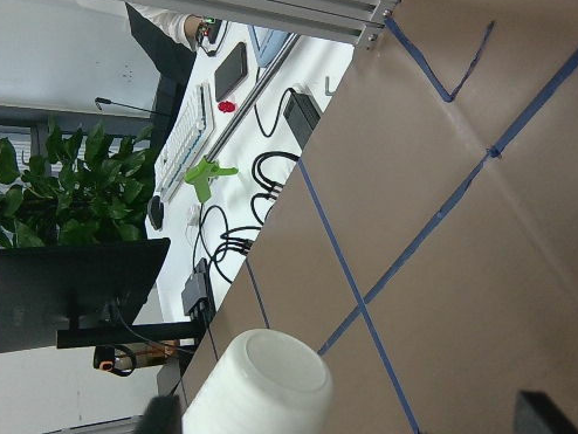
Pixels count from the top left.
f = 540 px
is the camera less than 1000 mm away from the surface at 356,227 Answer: Yes
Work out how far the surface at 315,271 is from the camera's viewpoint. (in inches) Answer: Depth: 28.6 in.
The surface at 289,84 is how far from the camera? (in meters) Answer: The depth is 0.935 m.
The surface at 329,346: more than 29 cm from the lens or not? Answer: Yes
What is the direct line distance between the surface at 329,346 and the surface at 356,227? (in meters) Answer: 0.166 m
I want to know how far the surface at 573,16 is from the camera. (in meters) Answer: I'd say 0.396 m.
